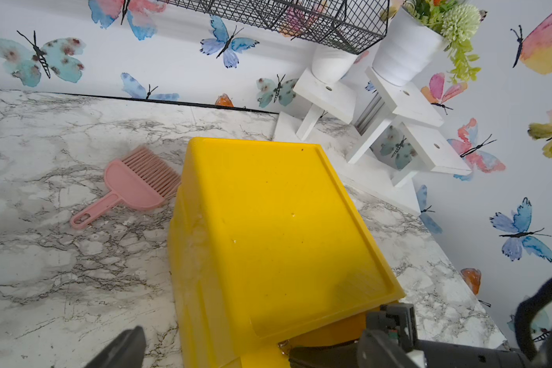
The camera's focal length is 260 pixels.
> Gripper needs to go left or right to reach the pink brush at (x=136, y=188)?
left
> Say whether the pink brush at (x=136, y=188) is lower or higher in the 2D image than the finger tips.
higher
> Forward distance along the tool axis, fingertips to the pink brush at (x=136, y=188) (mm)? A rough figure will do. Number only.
355
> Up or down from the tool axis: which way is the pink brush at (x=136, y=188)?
down
